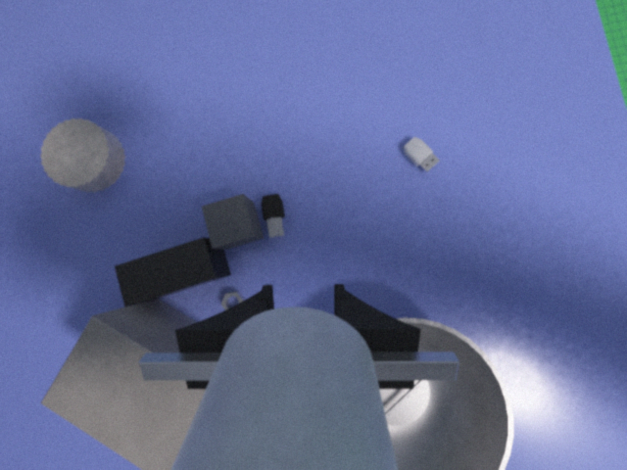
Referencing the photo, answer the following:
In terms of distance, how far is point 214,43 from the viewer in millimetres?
263

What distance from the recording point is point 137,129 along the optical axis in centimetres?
26.0

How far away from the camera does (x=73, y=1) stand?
0.27 meters

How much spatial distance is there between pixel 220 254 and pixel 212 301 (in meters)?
0.04

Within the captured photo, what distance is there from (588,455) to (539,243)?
0.17 meters

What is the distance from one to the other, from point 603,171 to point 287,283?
0.903 ft

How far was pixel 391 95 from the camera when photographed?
0.830 feet

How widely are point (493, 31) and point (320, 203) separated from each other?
0.21 m

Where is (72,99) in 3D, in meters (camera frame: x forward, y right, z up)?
(0.265, -0.217, 0.122)

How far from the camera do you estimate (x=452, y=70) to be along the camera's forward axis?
25.2 centimetres

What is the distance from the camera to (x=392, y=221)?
24.5cm

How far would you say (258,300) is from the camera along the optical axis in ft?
0.49

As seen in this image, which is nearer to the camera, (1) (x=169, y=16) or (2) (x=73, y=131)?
(2) (x=73, y=131)

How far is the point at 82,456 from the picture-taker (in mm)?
241

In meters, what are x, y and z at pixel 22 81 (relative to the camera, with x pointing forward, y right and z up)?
(0.268, -0.265, 0.140)

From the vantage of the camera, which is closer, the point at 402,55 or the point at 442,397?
the point at 442,397

